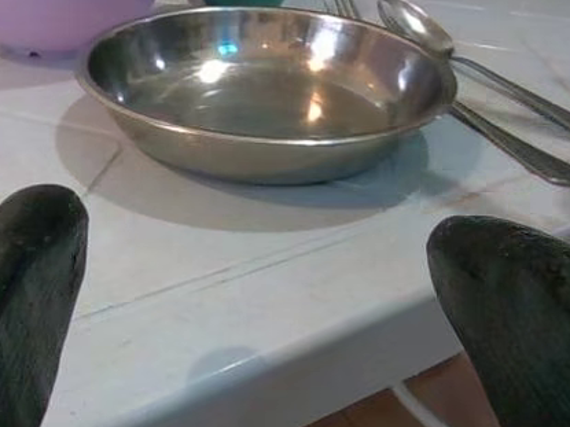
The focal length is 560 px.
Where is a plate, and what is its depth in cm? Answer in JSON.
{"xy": [264, 91], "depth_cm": 26.7}
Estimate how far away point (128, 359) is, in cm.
14.2
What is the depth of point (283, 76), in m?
0.28
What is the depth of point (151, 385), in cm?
13.6
